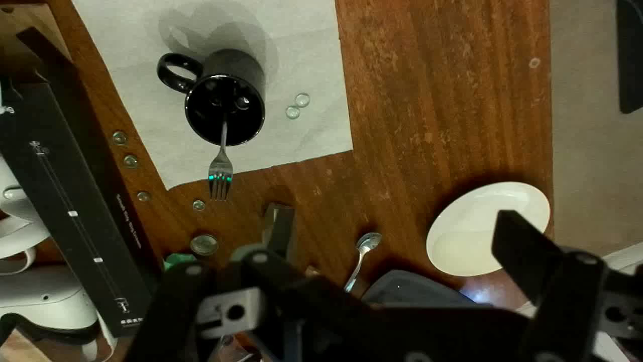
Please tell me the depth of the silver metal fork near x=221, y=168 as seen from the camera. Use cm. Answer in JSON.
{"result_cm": 39.1}
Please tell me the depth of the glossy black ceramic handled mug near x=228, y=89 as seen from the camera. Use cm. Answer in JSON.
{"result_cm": 42.8}
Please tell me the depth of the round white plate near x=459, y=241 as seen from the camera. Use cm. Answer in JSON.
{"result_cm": 67.5}
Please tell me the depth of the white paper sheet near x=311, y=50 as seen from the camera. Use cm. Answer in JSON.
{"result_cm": 45.6}
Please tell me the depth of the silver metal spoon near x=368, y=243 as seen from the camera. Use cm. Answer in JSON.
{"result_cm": 63.4}
